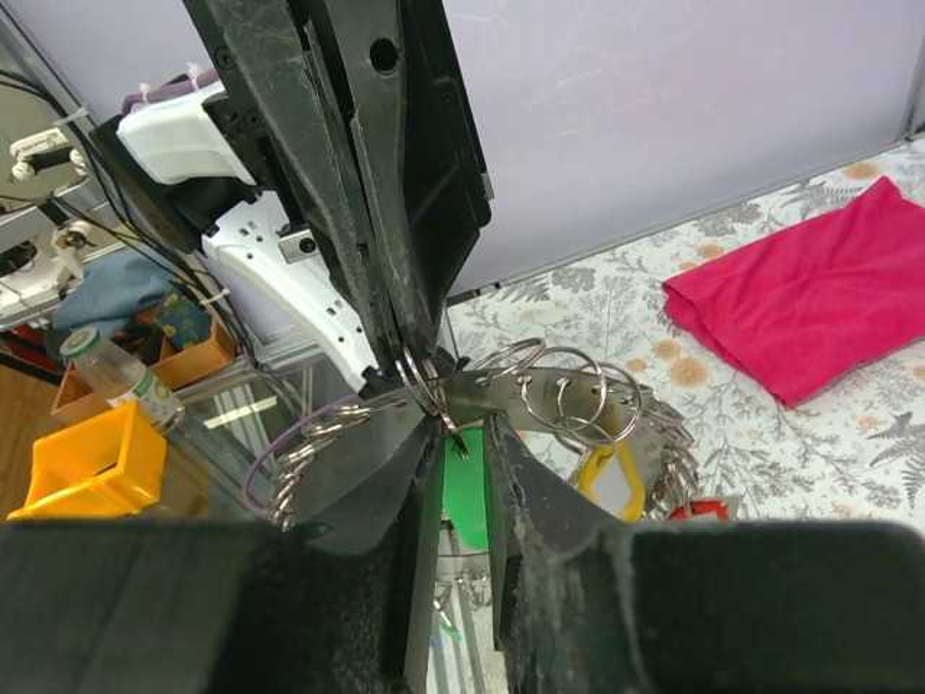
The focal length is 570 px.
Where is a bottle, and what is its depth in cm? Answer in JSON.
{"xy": [117, 376], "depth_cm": 71.0}
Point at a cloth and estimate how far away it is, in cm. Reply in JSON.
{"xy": [820, 297], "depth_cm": 59.3}
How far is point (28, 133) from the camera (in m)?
1.558
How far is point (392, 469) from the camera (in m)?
0.104
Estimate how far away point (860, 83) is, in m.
0.754
